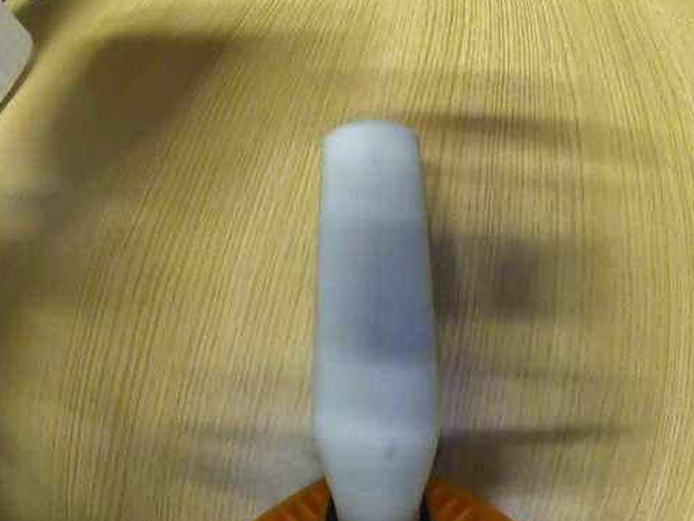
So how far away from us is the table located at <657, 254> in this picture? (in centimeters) 16 cm
